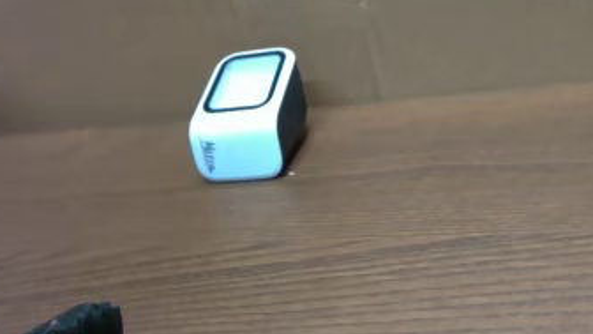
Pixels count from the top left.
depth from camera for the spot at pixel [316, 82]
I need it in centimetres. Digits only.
66.9

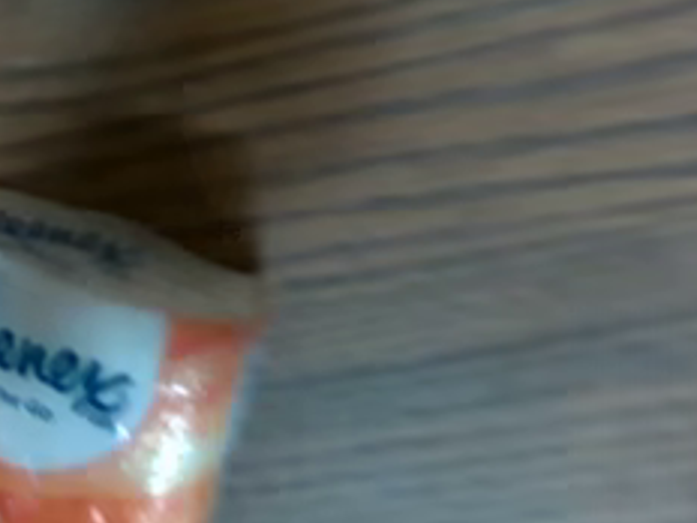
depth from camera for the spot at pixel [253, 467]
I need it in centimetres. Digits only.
14.9

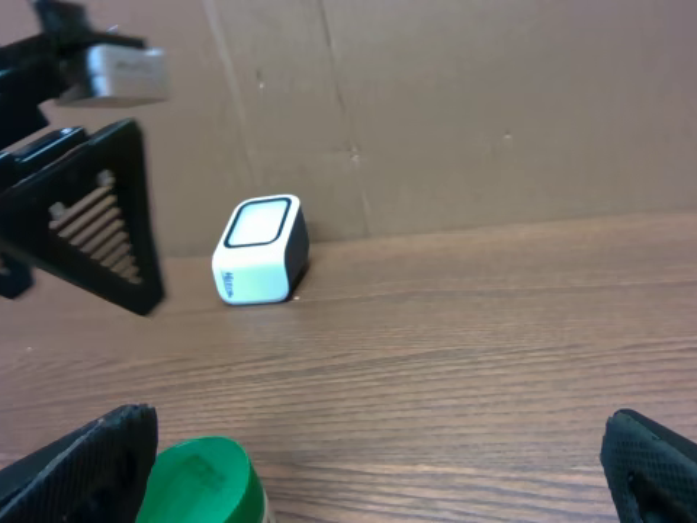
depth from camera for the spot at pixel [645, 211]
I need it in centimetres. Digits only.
54.7

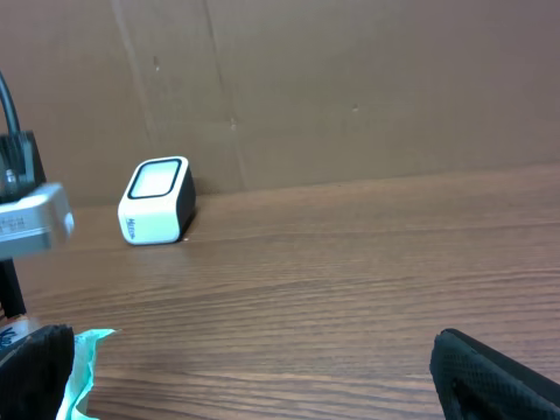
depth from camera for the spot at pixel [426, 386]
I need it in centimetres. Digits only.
28.2

